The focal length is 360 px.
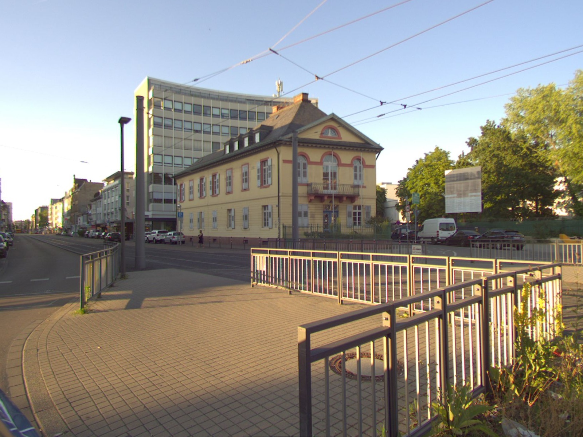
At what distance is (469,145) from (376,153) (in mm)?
31215

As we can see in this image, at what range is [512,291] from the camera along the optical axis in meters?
8.17

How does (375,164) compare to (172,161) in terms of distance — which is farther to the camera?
(172,161)

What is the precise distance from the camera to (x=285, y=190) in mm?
31124

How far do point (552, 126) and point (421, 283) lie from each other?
56449 millimetres

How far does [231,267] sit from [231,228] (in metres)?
24.8

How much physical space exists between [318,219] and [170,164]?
4073cm

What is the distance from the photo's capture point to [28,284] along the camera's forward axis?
10.7 metres

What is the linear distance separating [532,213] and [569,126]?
11925 mm

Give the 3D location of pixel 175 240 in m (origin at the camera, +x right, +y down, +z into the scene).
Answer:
(-13.39, 2.42, 41.78)

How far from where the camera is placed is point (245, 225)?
117ft

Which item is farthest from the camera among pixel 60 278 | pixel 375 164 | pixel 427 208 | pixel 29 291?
pixel 427 208

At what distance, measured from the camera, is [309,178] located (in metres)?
31.9

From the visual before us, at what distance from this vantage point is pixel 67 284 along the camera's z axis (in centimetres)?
1074

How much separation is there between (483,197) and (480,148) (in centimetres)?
717

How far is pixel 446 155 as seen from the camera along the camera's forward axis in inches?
2996

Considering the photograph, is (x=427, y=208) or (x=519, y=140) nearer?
(x=519, y=140)

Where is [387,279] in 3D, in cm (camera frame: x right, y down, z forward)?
(267, 166, 1015)

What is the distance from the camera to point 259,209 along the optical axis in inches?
1335

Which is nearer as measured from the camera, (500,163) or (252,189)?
(252,189)

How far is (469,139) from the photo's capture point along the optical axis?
59.0 m

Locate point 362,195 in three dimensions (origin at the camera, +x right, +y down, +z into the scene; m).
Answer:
(6.53, -2.13, 33.80)

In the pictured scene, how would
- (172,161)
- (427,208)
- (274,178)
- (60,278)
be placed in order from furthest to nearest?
(427,208) > (172,161) > (274,178) > (60,278)
